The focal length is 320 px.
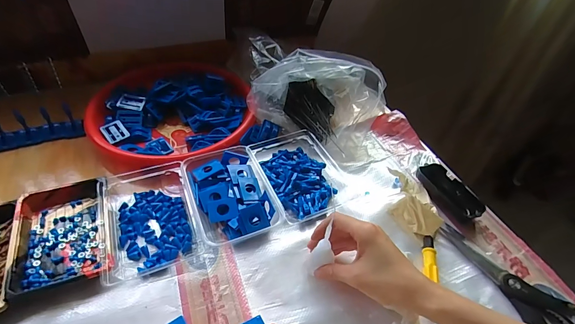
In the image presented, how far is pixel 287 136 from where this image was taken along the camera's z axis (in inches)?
22.96

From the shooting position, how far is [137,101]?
1.985ft

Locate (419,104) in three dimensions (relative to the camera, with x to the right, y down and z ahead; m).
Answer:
(0.616, -0.267, 1.467)

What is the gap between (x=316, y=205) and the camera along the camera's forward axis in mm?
476

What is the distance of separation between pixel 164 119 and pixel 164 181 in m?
0.157

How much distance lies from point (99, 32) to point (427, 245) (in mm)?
739

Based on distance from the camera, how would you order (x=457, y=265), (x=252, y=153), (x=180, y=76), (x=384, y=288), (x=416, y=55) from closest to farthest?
1. (x=384, y=288)
2. (x=457, y=265)
3. (x=252, y=153)
4. (x=180, y=76)
5. (x=416, y=55)

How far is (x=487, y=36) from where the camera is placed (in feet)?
3.875

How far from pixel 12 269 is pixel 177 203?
0.199 meters

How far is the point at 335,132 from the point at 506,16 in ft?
3.198

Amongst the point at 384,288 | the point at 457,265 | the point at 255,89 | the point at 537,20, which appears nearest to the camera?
the point at 384,288

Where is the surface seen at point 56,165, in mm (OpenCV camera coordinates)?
(-390, 7, 534)

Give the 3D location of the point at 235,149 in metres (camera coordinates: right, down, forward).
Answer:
(-0.085, -0.021, 0.519)

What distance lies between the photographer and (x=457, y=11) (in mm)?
1231

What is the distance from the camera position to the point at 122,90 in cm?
63.8

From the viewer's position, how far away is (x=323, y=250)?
0.375m

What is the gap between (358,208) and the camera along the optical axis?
485 millimetres

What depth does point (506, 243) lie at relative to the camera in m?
0.465

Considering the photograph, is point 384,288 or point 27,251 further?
point 27,251

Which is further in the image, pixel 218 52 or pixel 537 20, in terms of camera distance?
pixel 537 20

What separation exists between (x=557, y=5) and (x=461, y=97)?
41.3cm

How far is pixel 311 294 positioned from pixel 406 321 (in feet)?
0.367
